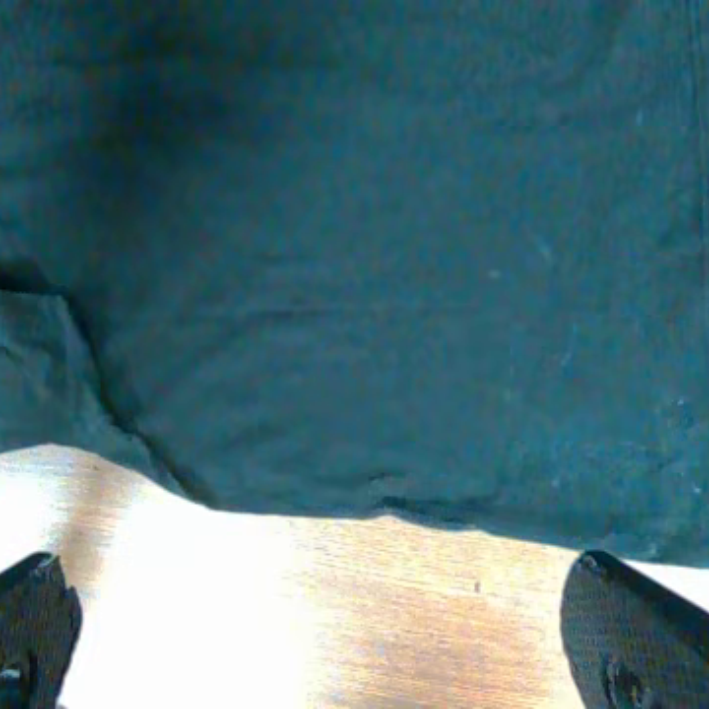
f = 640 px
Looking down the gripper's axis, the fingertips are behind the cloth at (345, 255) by 10 inches.
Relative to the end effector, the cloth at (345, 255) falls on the right.
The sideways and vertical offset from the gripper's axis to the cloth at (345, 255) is 1 inch right and 1 inch down.
